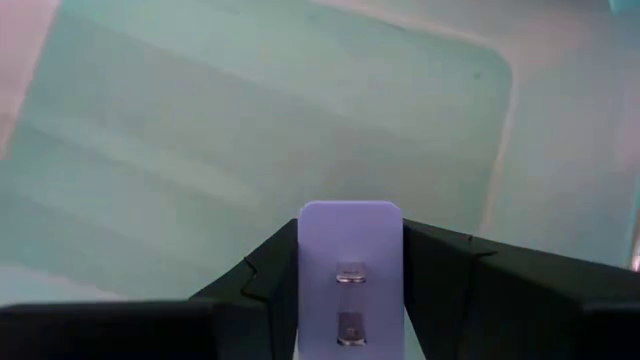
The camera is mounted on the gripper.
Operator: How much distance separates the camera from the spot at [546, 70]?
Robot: 162 mm.
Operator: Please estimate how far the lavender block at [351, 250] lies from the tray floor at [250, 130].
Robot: 95 mm.
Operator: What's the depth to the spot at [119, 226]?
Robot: 156 mm.
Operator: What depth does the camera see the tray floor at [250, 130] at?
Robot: 160 mm.
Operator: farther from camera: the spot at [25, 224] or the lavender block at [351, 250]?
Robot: The spot at [25, 224].
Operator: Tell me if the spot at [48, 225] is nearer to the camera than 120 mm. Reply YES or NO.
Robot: NO.
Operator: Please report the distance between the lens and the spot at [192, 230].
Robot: 156 mm.
